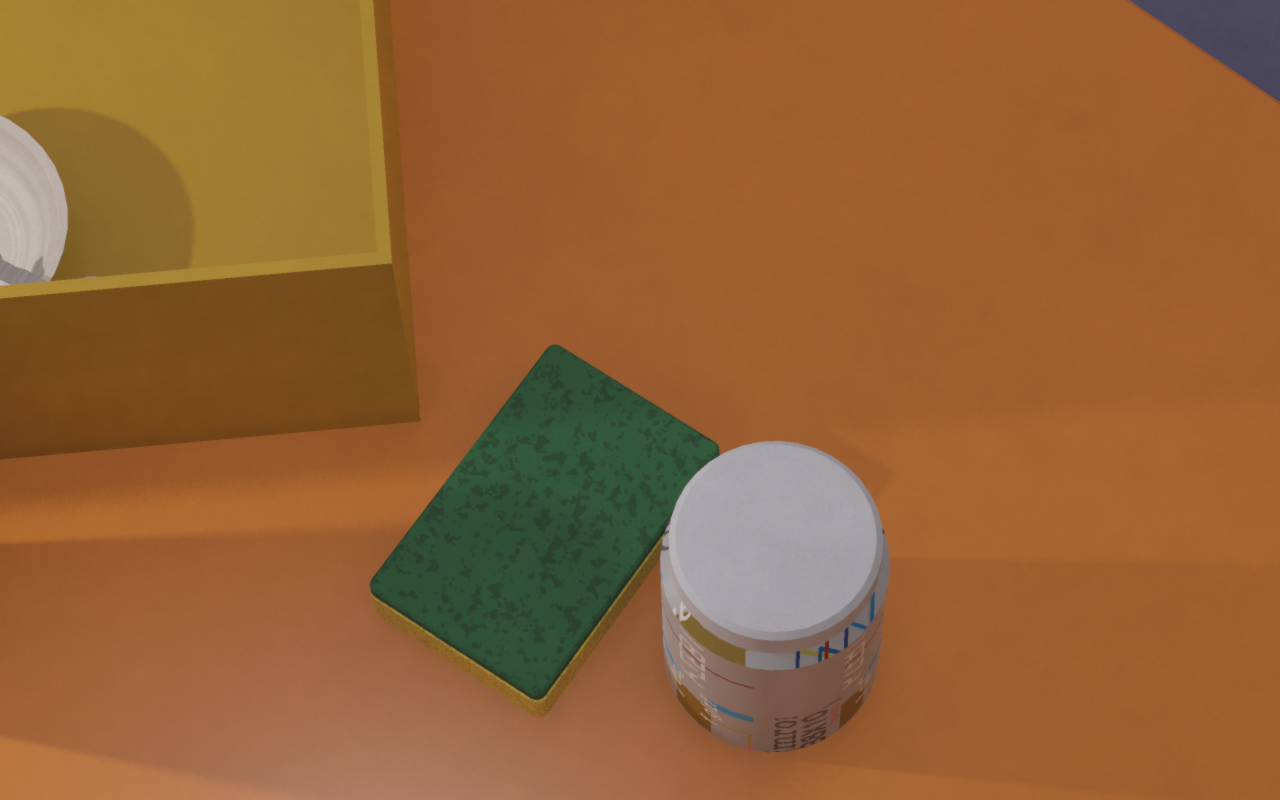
sensor-to-spot at pixel <870, 43> distance (inches): 50.6
sensor-to-jar located at <773, 596> distance (inches): 43.1
sensor-to-sponge located at <542, 530> distance (inches): 46.9
sensor-to-spot at pixel <1130, 363> distance (inches): 48.7
sensor-to-spot at pixel <52, 90> distance (inches): 50.4
sensor-to-spot at pixel <312, 311> distance (inches): 45.2
